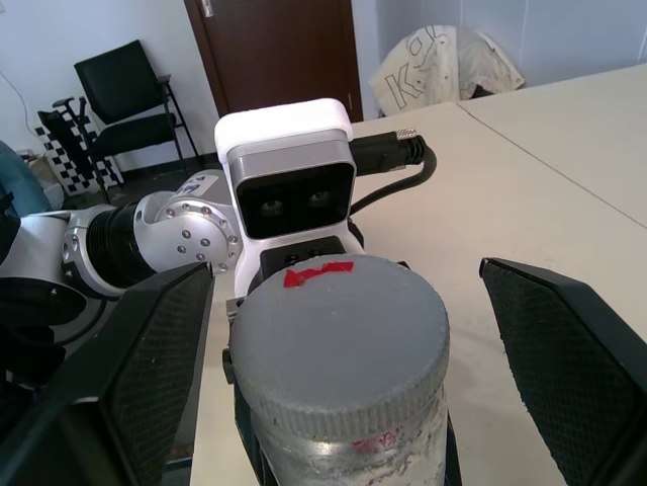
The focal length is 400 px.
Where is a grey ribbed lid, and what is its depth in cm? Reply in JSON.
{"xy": [340, 354], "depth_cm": 7.6}
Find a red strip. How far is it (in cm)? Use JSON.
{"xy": [295, 278], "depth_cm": 9.5}
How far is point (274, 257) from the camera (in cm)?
15.9
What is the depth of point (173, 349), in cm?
7.5
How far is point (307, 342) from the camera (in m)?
0.079
